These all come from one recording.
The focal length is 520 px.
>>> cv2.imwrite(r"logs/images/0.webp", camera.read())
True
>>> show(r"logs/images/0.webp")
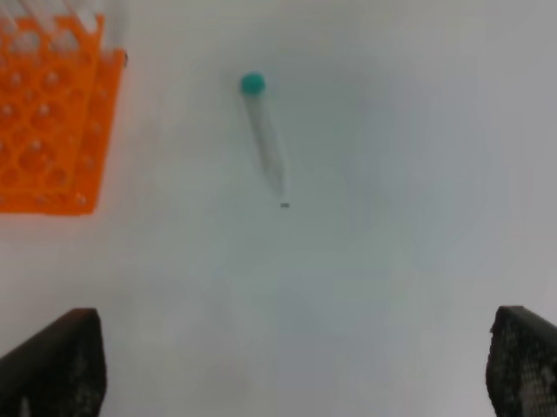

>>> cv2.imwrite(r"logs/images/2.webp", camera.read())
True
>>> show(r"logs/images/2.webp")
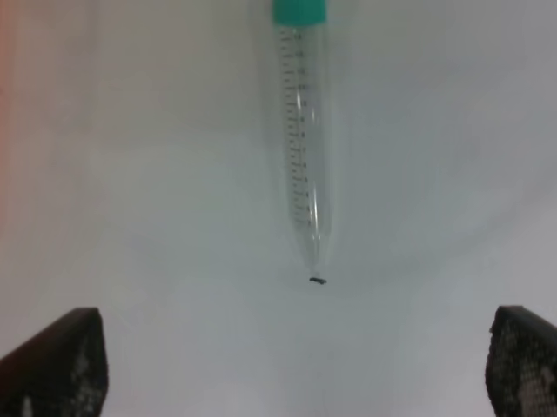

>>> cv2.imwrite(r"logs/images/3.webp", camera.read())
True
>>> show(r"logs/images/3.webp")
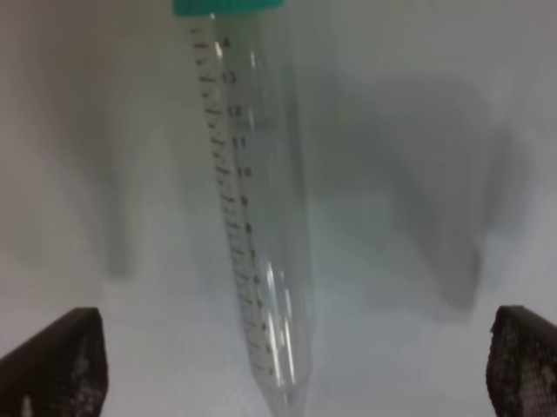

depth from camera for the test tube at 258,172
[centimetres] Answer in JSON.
{"result_cm": 13.0}
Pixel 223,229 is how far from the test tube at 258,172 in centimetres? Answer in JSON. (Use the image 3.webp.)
{"result_cm": 1.8}
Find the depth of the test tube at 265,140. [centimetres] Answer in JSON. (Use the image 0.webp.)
{"result_cm": 46.4}
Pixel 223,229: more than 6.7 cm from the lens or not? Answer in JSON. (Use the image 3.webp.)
{"result": true}
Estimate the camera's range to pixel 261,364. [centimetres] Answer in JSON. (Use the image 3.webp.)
{"result_cm": 14.7}
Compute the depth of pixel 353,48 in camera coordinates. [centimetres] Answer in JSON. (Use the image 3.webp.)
{"result_cm": 12.0}
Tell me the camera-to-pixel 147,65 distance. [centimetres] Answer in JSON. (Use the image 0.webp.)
{"result_cm": 51.2}
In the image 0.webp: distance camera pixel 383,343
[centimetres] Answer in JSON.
{"result_cm": 38.5}
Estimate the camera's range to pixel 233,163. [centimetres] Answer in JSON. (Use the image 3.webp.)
{"result_cm": 12.9}
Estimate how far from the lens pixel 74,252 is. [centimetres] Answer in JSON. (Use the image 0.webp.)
{"result_cm": 43.9}
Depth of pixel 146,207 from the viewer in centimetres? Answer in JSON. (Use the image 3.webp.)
{"result_cm": 13.5}
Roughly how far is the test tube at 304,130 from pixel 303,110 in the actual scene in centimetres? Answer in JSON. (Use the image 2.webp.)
{"result_cm": 0.9}
